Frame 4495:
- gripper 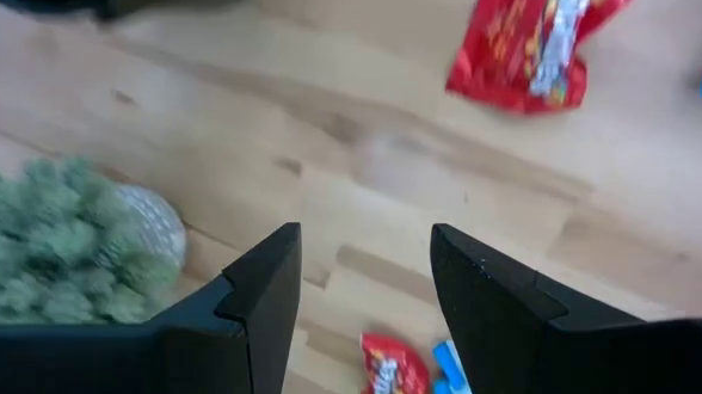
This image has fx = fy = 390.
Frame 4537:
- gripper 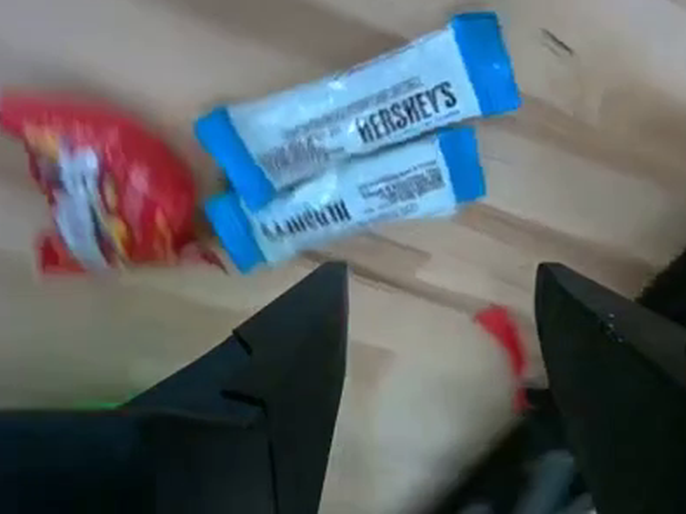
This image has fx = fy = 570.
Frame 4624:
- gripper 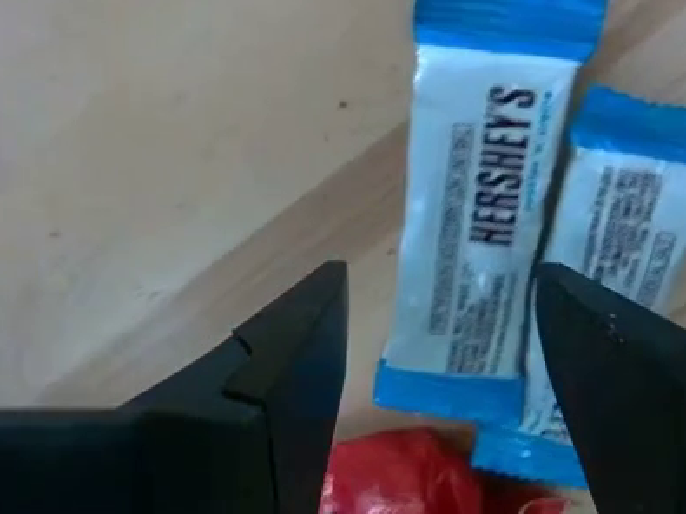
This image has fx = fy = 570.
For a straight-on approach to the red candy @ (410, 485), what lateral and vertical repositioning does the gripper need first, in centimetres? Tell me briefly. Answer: About 0.9 cm left and 4.9 cm down.
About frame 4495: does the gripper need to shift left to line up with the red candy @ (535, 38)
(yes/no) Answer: no
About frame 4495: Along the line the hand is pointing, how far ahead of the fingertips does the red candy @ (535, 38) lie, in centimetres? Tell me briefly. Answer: 12.5 cm from the fingertips.
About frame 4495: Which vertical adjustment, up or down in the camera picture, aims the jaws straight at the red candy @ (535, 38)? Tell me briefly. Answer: I'd say up.
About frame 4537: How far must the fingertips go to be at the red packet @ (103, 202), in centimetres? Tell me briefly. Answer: 11.1 cm, roughly.
